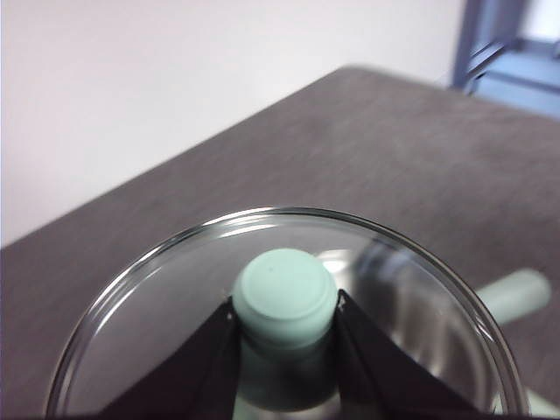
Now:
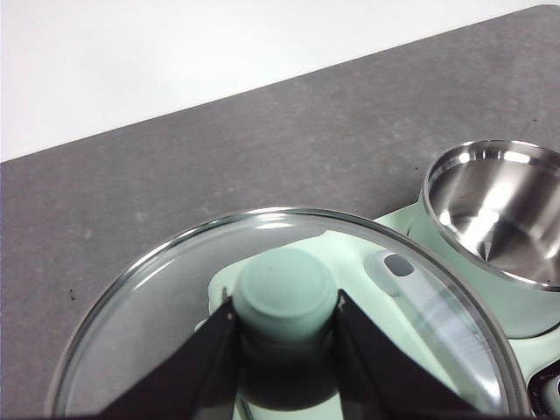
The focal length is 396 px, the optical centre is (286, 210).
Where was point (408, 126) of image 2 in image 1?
hidden
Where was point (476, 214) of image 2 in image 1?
hidden
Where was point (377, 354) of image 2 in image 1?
on the gripper
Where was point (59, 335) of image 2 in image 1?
out of view
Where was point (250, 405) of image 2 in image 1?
moved
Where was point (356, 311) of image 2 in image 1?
on the gripper
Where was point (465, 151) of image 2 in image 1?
hidden
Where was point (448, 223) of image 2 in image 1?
hidden
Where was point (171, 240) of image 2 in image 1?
moved
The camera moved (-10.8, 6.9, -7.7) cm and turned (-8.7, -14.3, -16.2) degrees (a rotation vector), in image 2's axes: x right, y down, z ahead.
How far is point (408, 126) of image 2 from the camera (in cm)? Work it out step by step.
Same point in image 1: hidden, so can't triangulate
Depth ≈ 61.1 cm
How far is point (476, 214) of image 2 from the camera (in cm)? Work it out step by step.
Same point in image 1: hidden, so can't triangulate
Depth ≈ 41.2 cm
